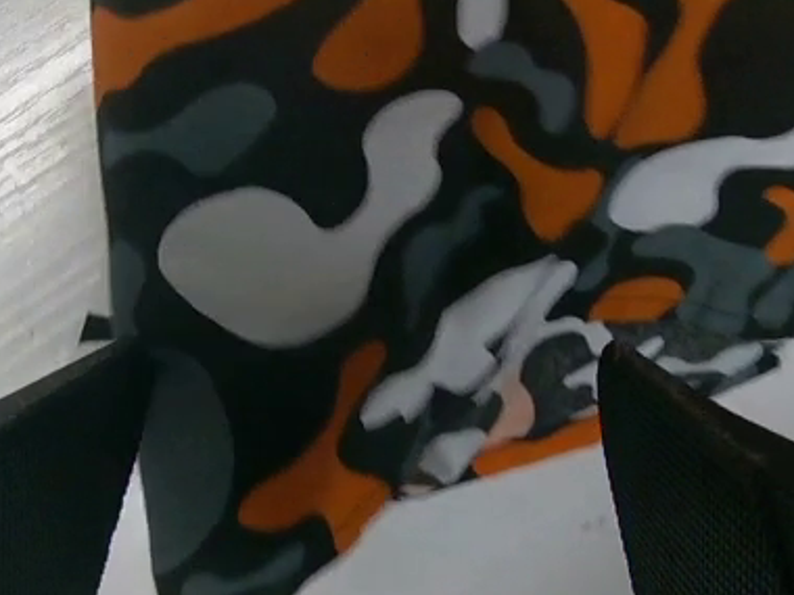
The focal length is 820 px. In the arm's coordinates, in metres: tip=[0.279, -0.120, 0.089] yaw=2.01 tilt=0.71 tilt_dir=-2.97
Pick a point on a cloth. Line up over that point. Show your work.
Cloth: at (506, 63)
Where the gripper would land: (318, 269)
Error right in the image ≈ 0.029 m
Error up in the image ≈ 0.053 m
Image right, in the arm's axes = (cos(yaw), sin(yaw)) = (cos(2.01), sin(2.01)) = (-0.425, 0.905)
Image up, in the arm's axes = (-sin(yaw), cos(yaw)) = (-0.905, -0.425)
Move = error right · image right + error up · image up = 0.029 · (-0.425, 0.905) + 0.053 · (-0.905, -0.425) = (-0.060, 0.004) m
Goal = tip + move = (0.279, -0.120) + (-0.060, 0.004) = (0.219, -0.116) m
Distance to move = √((-0.060)² + 0.004²) = 0.060 m
Lined up already (within 0.02 m)? 0.060 ≥ 0.02, so no
